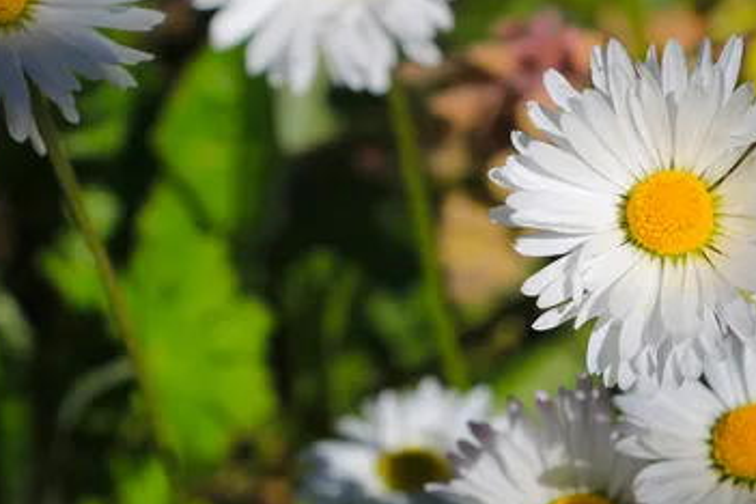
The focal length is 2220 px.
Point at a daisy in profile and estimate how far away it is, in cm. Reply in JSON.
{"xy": [664, 212], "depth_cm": 16.0}
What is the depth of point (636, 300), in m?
0.158
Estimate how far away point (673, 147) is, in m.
0.160
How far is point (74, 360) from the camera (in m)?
0.245
